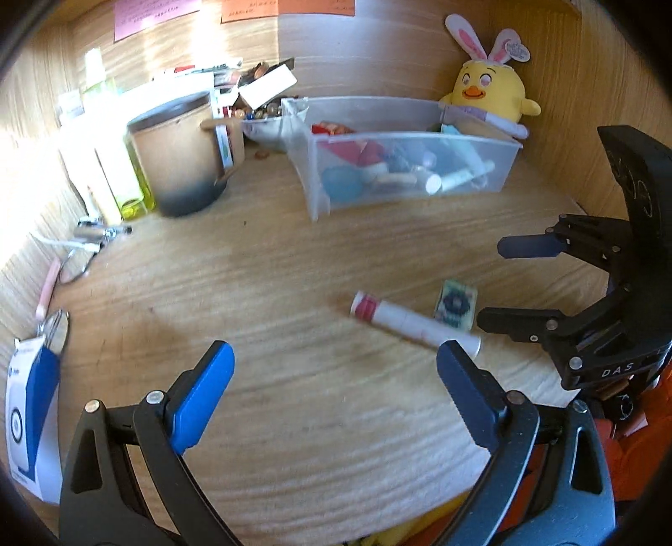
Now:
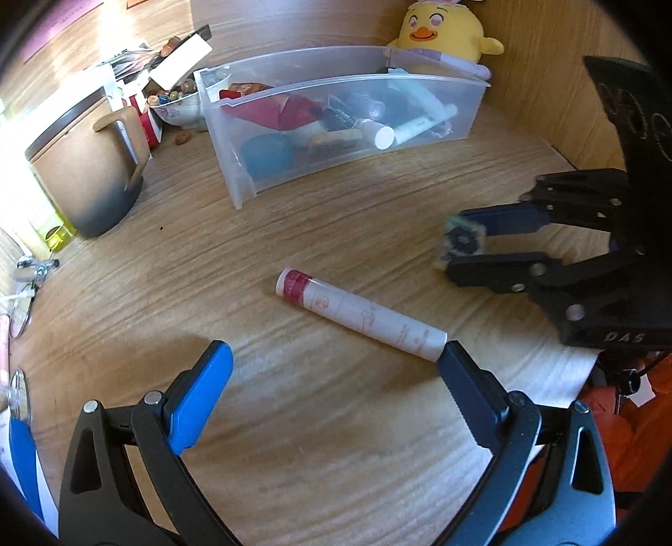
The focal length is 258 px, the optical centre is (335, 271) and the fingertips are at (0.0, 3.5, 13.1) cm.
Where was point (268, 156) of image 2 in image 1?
[342, 184]
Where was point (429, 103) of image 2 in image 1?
[471, 158]
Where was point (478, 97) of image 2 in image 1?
[512, 157]
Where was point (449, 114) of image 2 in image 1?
[487, 169]
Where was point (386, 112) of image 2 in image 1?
[436, 162]
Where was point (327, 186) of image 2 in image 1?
[384, 216]
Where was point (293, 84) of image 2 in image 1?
[371, 132]
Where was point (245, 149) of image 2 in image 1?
[326, 175]
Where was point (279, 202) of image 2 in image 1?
[347, 221]
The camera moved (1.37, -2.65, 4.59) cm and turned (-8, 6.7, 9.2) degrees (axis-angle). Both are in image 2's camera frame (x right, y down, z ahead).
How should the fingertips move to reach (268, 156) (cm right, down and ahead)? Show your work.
Match in image 1: (342, 184)
Lens distortion: too large to triangulate
Depth by eye ≈ 15.3 cm
Right of the camera ≈ -4.4 cm
Down from the camera ≈ -7.5 cm
Offset = (right, down, depth) - fingertips = (-4.4, -7.5, 15.3) - (0.0, 3.5, 13.1) = (-4.4, -11.0, 2.2) cm
If I closed now, would that point be between the fingertips? no
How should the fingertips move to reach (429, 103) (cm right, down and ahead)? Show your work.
Match in image 1: (471, 158)
Lens distortion: too large to triangulate
Depth by eye ≈ 17.3 cm
Right of the camera ≈ 7.9 cm
Down from the camera ≈ -14.1 cm
Offset = (right, down, depth) - fingertips = (7.9, -14.1, 17.3) - (0.0, 3.5, 13.1) = (7.9, -17.6, 4.2) cm
If I closed now, would that point be between the fingertips? no
